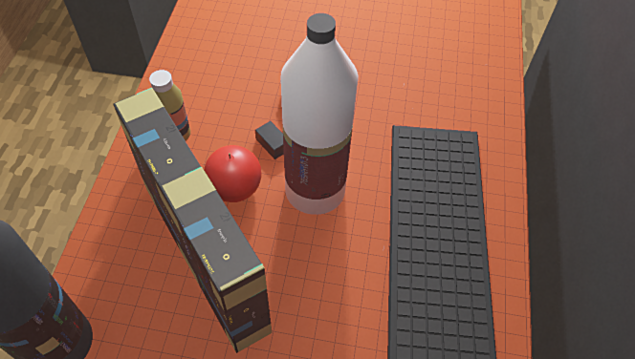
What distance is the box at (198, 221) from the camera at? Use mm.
617 mm.
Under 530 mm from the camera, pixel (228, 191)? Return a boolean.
False
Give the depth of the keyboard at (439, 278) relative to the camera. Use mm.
778 mm.
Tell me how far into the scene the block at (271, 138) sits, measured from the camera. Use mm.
887 mm.
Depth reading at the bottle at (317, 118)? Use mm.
671 mm.
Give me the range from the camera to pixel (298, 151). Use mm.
731 mm.
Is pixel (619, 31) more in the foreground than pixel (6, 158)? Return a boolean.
True
